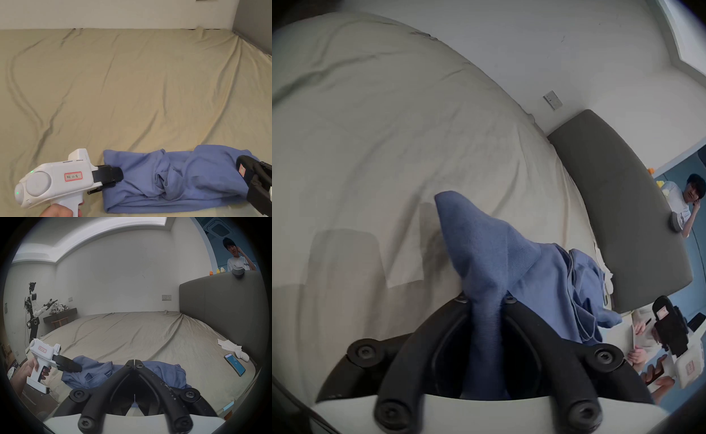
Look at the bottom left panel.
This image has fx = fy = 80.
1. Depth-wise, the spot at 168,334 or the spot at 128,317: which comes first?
The spot at 168,334, by the look of it.
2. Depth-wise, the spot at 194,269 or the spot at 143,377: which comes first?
The spot at 143,377, by the look of it.
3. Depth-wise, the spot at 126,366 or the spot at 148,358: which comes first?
The spot at 126,366, by the look of it.
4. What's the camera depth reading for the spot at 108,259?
The camera is 1145 mm from the spot at 108,259.
